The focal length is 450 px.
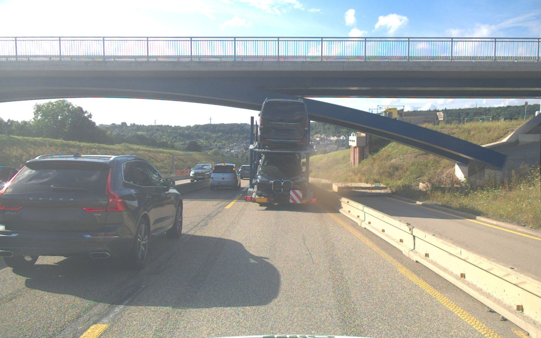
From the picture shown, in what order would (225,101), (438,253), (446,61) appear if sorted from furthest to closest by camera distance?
(225,101) > (446,61) > (438,253)

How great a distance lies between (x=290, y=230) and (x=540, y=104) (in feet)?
116

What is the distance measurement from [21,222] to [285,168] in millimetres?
11628

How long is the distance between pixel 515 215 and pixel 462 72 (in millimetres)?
16128

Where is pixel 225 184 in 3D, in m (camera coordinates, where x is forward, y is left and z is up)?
(27.05, 2.95, -1.04)

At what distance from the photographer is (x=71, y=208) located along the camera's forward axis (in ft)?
17.0

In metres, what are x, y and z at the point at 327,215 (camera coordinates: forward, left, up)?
(14.24, -1.66, -1.47)

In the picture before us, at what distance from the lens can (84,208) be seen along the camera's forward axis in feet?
17.0

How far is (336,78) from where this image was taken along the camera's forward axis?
28433 mm

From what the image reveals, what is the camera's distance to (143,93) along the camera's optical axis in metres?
30.4

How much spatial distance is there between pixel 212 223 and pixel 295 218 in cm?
264

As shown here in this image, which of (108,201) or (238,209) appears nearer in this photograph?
(108,201)

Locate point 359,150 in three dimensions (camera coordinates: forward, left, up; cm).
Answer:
(5978, -1113, 202)

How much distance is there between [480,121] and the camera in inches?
1838

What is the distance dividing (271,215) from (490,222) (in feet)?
20.5

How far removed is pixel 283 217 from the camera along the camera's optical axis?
13.5m

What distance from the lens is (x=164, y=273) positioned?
6430 mm

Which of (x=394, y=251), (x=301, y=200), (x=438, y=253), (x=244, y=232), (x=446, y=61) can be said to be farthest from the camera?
(x=446, y=61)

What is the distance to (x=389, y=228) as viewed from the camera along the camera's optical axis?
381 inches

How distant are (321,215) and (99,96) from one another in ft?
81.7

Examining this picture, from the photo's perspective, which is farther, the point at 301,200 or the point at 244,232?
the point at 301,200

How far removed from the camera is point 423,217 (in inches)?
548

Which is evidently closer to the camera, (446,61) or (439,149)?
(446,61)
